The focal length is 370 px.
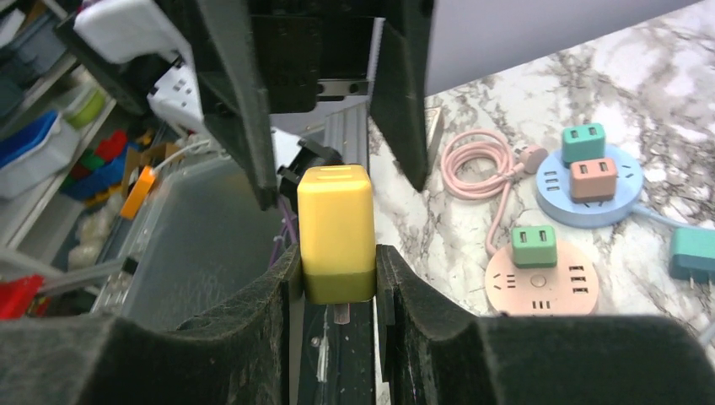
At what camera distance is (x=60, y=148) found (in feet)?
5.79

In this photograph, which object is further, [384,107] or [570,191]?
[570,191]

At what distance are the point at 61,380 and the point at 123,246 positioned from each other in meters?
0.93

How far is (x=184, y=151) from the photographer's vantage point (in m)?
0.91

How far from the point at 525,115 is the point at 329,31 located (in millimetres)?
467

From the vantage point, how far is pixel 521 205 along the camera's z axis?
1.544 feet

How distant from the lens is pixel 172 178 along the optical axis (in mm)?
897

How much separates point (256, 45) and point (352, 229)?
0.11 meters

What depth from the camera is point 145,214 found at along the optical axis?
33.37 inches

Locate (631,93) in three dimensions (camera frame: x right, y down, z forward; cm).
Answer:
(37.8, -15.6, 50.4)

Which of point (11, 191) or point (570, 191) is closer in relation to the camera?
point (570, 191)

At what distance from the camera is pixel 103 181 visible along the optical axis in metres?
2.15

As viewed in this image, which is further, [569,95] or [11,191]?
[11,191]

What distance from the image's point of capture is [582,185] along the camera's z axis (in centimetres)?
38.3

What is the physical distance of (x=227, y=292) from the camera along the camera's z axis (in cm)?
59.0

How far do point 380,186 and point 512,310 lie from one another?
0.29m

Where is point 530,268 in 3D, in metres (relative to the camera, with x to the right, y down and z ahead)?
(0.182, 0.068, 0.389)

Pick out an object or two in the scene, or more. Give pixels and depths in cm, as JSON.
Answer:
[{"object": "blue round hub", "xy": [580, 213], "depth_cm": 40.2}, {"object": "pink round socket hub", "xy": [541, 278], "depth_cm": 37.8}, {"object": "plug", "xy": [335, 221], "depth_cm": 12.1}]
